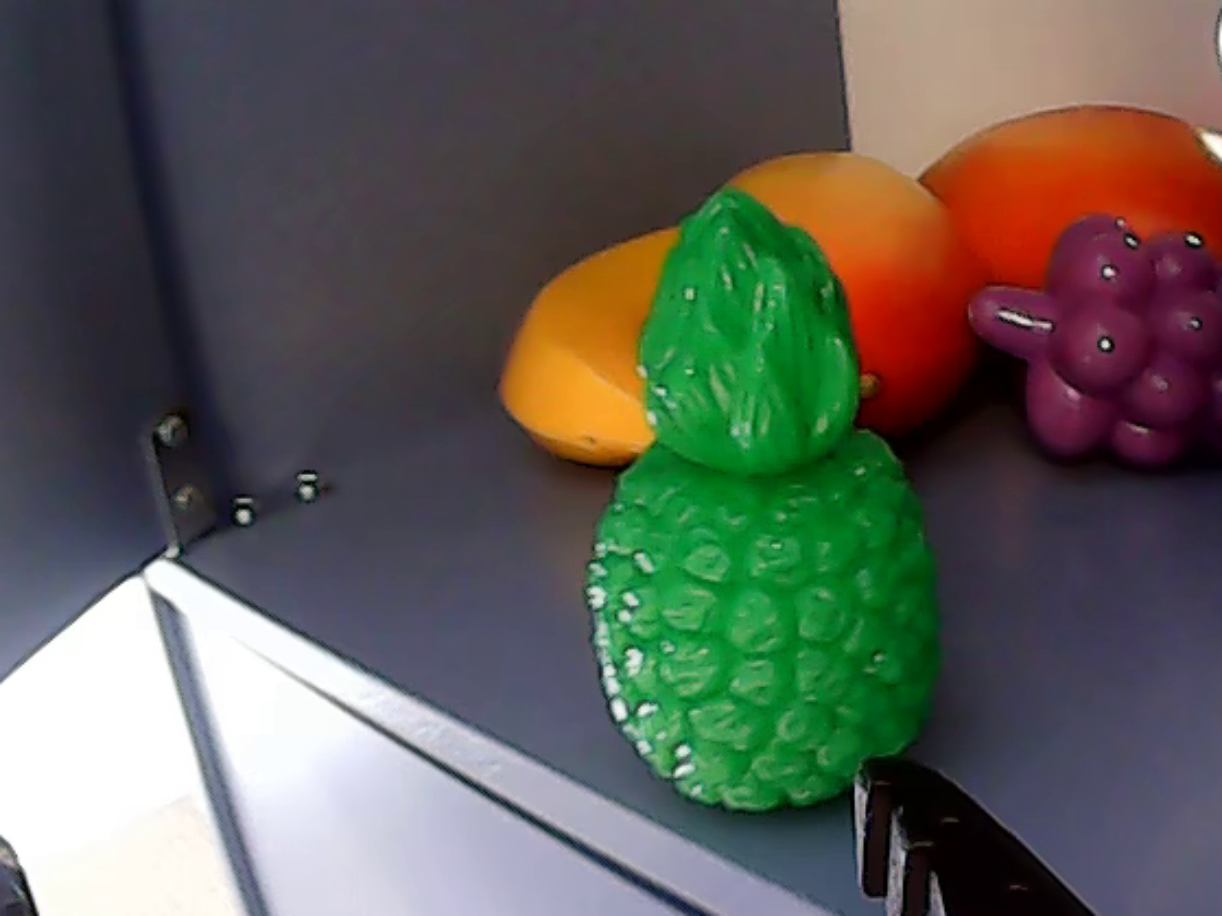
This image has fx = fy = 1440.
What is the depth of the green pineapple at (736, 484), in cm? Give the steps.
Actual span ≈ 6.7 cm
Edges: (678, 228), (809, 806)
Span in the image = √((809 - 678)² + (806 - 228)²) = 593 px
Depth = focal length · actual span / span in the image = 1440 · 6.7 / 593 = 16.3 cm
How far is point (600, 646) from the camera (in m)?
0.169
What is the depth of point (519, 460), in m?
0.322
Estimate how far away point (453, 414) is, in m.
0.354
